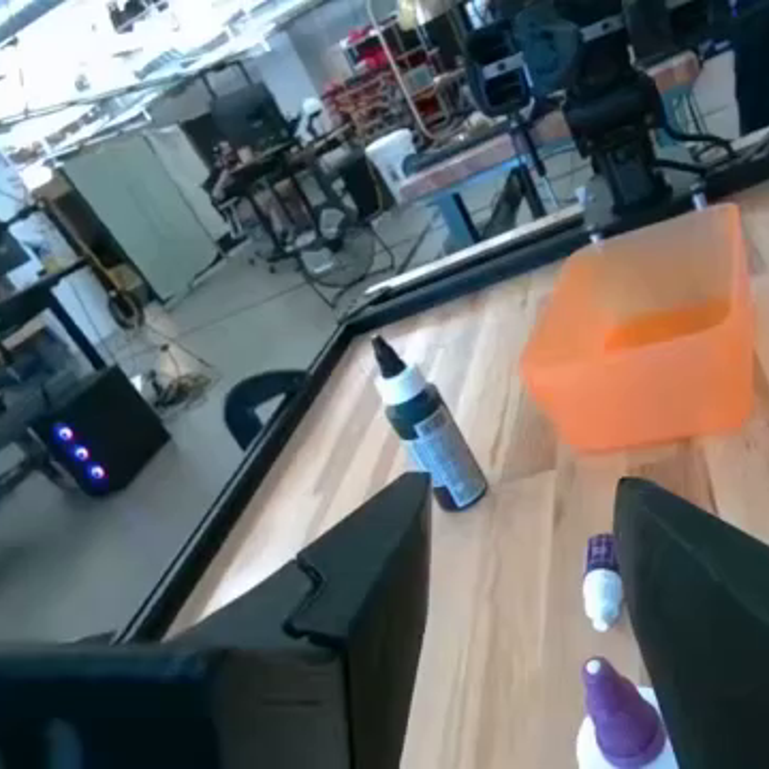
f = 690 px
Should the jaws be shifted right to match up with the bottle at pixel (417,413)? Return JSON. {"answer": false}
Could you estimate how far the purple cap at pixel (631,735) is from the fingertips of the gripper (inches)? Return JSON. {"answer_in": 2.6}
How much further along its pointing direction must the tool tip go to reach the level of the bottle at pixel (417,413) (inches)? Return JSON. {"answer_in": 11.1}
